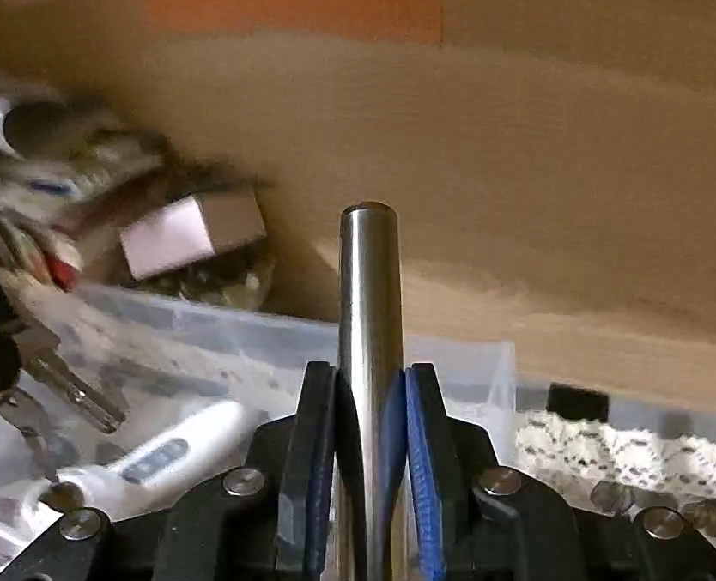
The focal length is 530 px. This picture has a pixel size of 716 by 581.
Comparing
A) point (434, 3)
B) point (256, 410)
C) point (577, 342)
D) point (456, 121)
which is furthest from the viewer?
point (577, 342)

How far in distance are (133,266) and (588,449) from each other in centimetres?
30.8

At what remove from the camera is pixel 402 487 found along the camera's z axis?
106 mm

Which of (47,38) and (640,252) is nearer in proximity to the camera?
(640,252)

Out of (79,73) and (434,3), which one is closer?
(434,3)

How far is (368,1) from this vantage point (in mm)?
262

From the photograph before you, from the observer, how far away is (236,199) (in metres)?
0.343

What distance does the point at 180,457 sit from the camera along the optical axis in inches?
10.27

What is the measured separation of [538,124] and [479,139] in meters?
0.036

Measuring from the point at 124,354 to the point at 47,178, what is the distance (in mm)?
126

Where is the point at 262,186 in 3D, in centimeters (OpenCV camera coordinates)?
(-6.7, -7.2, 36.0)

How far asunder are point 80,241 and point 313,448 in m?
0.282

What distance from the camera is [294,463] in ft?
0.280

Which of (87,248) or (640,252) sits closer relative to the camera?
(640,252)

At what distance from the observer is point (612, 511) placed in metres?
0.249

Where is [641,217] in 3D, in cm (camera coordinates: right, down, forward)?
(16.5, -4.0, 27.6)

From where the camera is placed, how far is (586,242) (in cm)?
29.8

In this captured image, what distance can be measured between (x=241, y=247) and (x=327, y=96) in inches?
4.54

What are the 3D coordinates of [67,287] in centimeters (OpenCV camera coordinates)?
(-19.8, 0.0, 32.4)

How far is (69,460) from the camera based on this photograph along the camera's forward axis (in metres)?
0.273

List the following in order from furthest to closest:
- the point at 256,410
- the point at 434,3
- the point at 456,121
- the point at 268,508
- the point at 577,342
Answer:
the point at 577,342 > the point at 256,410 > the point at 456,121 > the point at 434,3 > the point at 268,508

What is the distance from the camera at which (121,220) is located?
1.056 feet

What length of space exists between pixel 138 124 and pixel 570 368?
0.365 metres
